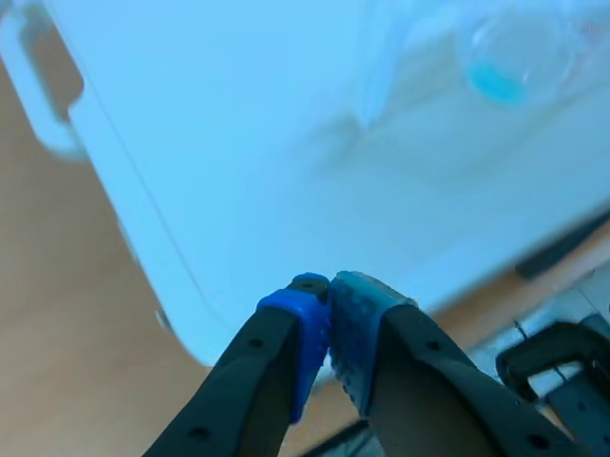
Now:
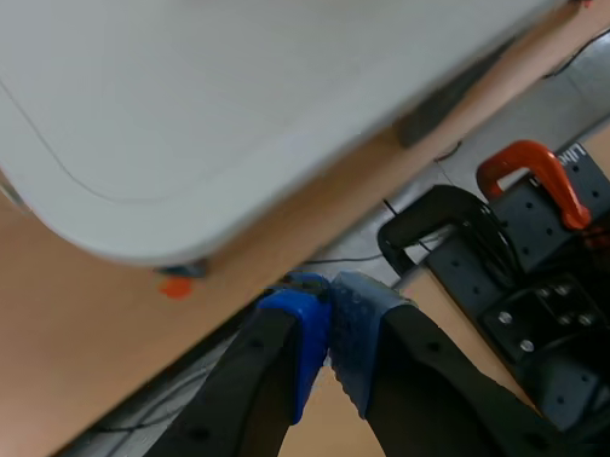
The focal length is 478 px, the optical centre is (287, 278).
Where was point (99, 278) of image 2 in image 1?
hidden
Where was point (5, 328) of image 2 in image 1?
[139, 413]
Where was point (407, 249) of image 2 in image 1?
[530, 379]
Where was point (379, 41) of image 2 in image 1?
[490, 205]
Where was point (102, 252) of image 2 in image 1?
hidden
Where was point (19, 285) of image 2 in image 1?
[157, 377]
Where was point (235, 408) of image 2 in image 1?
on the gripper
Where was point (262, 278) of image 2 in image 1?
hidden
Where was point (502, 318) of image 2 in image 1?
out of view
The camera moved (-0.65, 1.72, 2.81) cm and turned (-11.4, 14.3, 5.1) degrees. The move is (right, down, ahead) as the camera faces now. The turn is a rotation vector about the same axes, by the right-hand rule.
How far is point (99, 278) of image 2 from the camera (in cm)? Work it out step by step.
Match in image 1: hidden, so can't triangulate
Depth ≈ 41.8 cm
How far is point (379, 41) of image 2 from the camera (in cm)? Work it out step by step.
Match in image 1: (490, 205)
Lens distortion: small
Corrected for the turn = (490, 205) rotated by (11.4, -14.3, -5.1) degrees = (356, 99)
Shift in y = 99 - 41 = 58 px
Pixels from centre = 99 - 278 = -179 px
Depth = (focal length × move down - pixels from centre × move ahead) / shift = (478 × 1.72 - (-179) × 2.81) / 58 = (822.16 - (-502.99)) / 58 = 1325.15 / 58 = 22.8 cm
